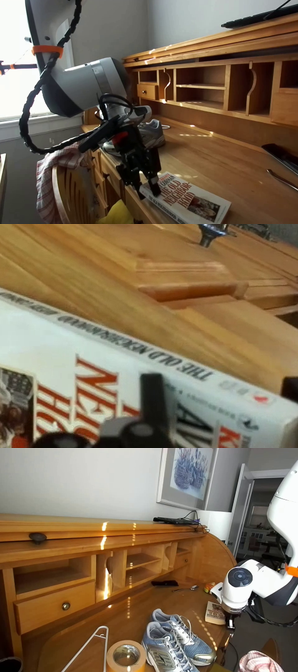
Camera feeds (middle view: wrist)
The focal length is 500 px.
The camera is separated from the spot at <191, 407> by 162 mm.
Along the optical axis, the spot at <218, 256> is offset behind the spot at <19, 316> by 246 mm.
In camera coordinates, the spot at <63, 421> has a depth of 197 mm.
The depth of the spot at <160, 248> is 322 mm.
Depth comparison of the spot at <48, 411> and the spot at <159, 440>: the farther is the spot at <48, 411>.
